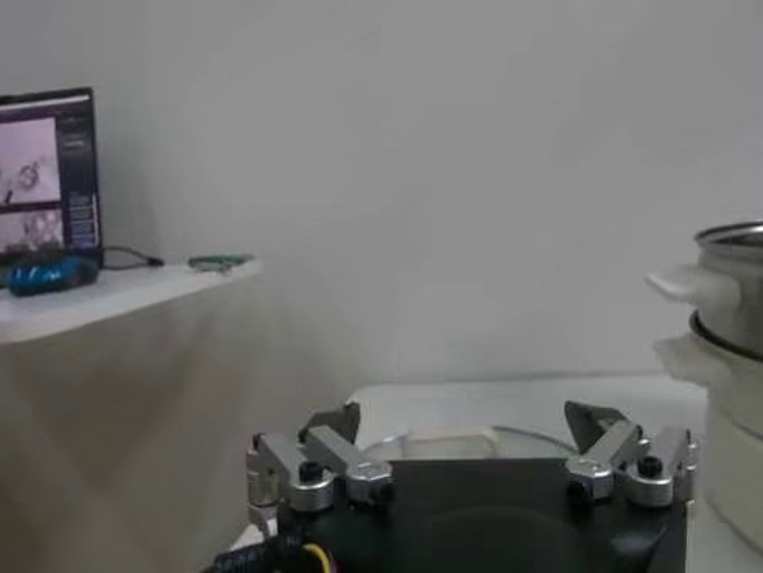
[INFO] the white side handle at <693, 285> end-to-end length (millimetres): 64
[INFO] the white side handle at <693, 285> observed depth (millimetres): 355
